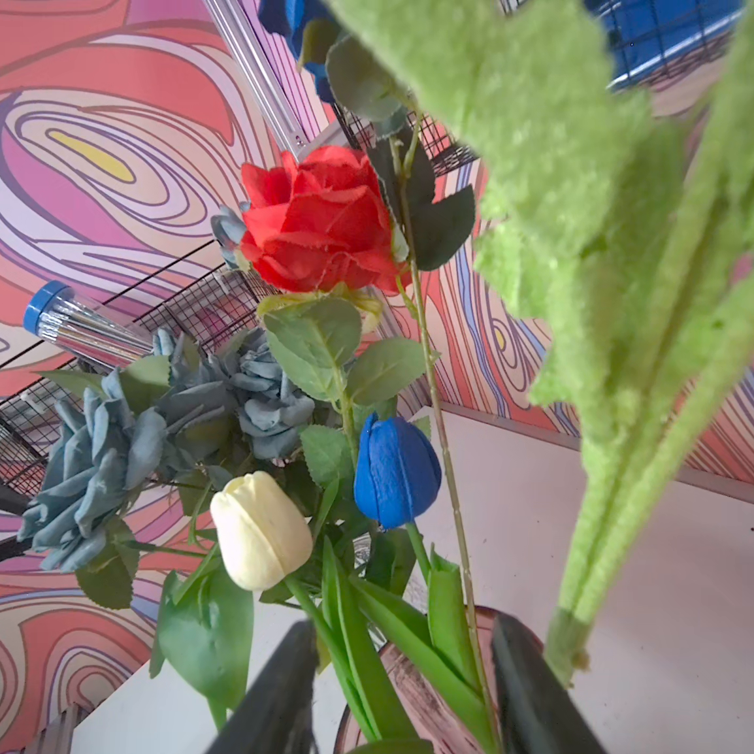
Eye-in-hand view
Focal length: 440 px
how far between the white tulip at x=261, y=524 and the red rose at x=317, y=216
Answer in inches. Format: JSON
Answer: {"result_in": 4.7}
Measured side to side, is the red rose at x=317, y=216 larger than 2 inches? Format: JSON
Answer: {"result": true}
